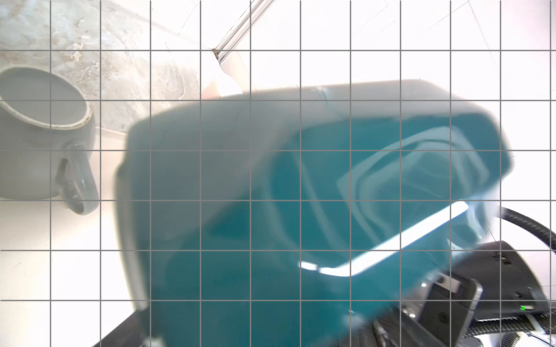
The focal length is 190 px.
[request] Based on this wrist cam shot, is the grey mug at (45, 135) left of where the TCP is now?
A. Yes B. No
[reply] A
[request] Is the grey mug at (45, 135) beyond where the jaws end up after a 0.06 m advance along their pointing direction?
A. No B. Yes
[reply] B
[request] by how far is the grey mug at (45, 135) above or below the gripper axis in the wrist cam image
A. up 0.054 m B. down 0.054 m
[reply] A
